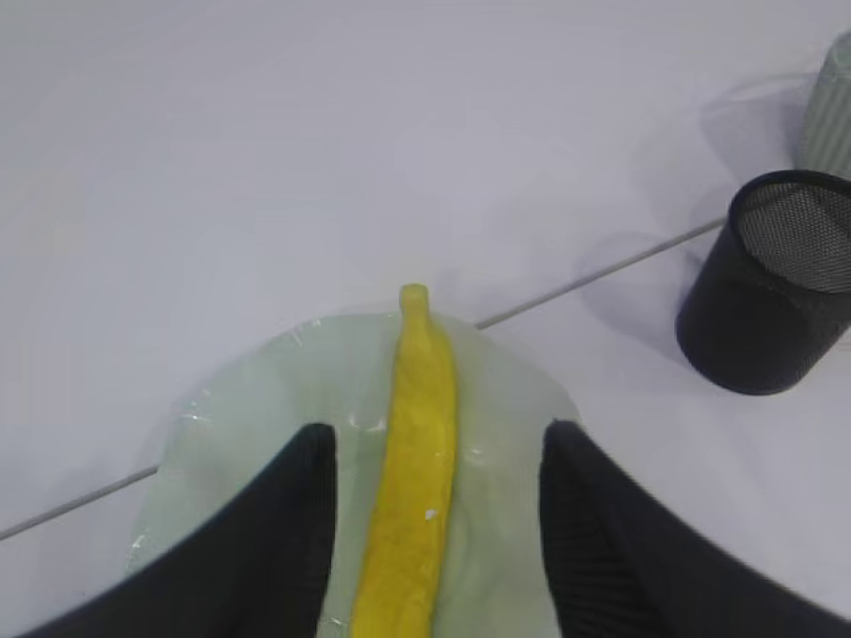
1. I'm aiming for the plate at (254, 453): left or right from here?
Left.
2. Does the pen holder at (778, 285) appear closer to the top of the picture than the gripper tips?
Yes.
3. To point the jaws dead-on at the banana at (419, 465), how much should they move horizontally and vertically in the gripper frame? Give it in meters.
To line the gripper up with the banana at (419, 465) in its own frame, it should move 0.007 meters left and 0.119 meters down.
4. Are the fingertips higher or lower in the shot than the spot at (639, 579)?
The fingertips are higher in the shot.
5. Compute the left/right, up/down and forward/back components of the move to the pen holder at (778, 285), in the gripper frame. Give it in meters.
The gripper should go 0.161 meters right, 0.033 meters down and 0.190 meters forward.
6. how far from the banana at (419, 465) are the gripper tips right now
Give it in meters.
I'd put it at 0.206 meters.
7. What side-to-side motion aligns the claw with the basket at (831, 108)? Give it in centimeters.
From here, 24.7 centimeters right.
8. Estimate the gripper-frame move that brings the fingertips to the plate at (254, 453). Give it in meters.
Using the gripper's own axes, the move from the fingertips to the plate at (254, 453) is 0.095 meters left, 0.131 meters down and 0.195 meters forward.
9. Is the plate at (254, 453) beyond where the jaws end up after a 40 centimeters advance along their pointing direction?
no
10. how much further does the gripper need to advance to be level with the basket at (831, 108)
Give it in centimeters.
32.5 centimeters or so.
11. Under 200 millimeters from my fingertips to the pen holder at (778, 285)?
no
